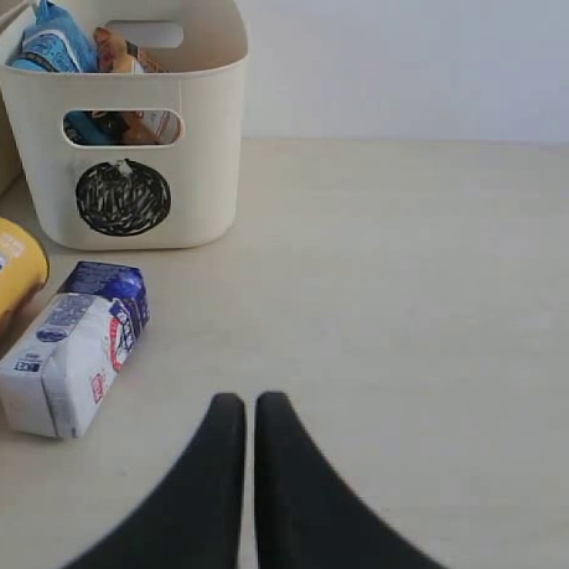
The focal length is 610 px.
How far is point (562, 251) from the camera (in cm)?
49.8
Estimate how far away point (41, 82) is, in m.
0.39
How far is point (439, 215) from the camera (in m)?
0.54
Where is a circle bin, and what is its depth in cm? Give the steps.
Pixel: (189, 176)
Endpoints: (11, 125), (241, 125)
Size in pixels = 241 - 11 = 230 px
Real size: about 15.8 cm
Distance from the camera = focal length * real size / size in pixels = 610 * 15.8 / 230 = 41.9 cm
